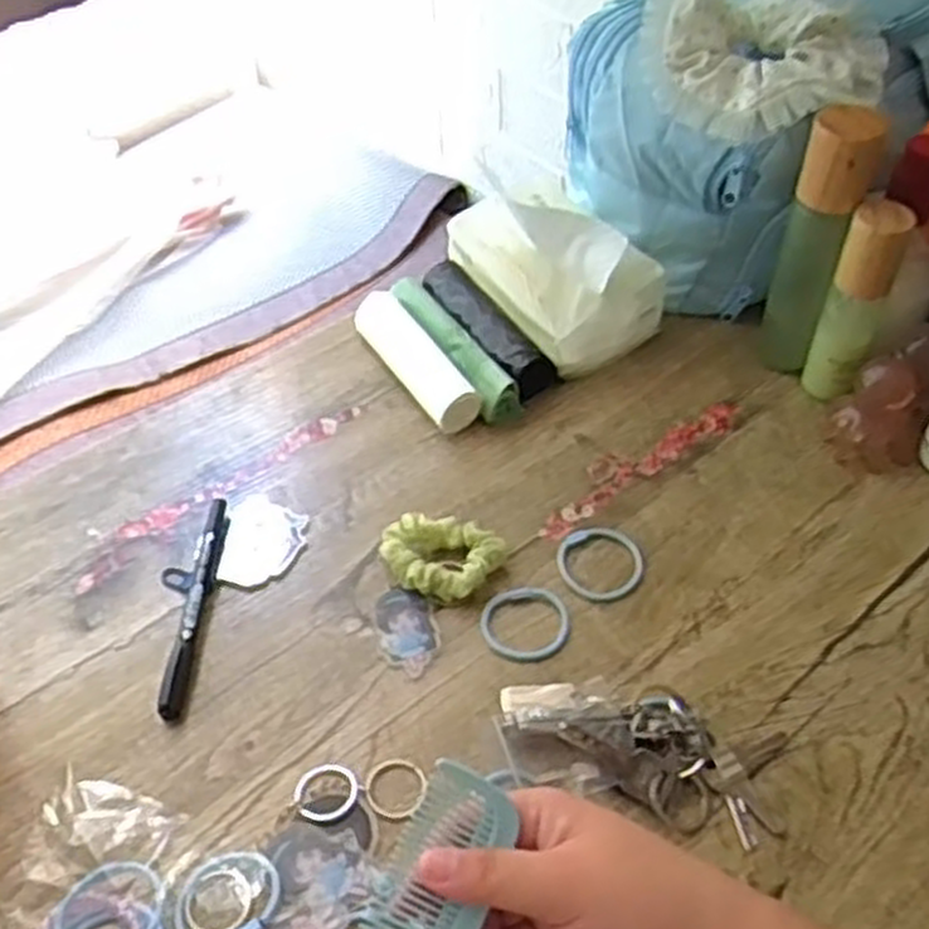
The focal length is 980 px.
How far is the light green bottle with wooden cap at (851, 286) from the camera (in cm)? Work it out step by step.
Opposite edges: (891, 199), (817, 399)
Actual size ≈ 13.2 cm
Apparent size = √((891 − 817)² + (399 − 199)²) = 213 px
Depth = focal length × actual size / apparent size = 980 × 13.2 / 213 = 60.7 cm
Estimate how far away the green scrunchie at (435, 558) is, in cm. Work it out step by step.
Opposite edges: (378, 555), (508, 555)
Actual size ≈ 7.5 cm
Apparent size = 508 − 378 = 130 px
Depth = focal length × actual size / apparent size = 980 × 7.5 / 130 = 56.5 cm
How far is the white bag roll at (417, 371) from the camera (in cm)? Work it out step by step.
Opposite edges: (364, 298), (470, 425)
Actual size ≈ 11.4 cm
Apparent size = √((470 − 364)² + (425 − 298)²) = 165 px
Depth = focal length × actual size / apparent size = 980 × 11.4 / 165 = 67.7 cm
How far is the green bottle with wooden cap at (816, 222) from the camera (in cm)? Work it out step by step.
Opposite edges: (857, 106), (786, 373)
Actual size ≈ 17.3 cm
Apparent size = √((857 − 786)² + (373 − 106)²) = 276 px
Depth = focal length × actual size / apparent size = 980 × 17.3 / 276 = 61.4 cm
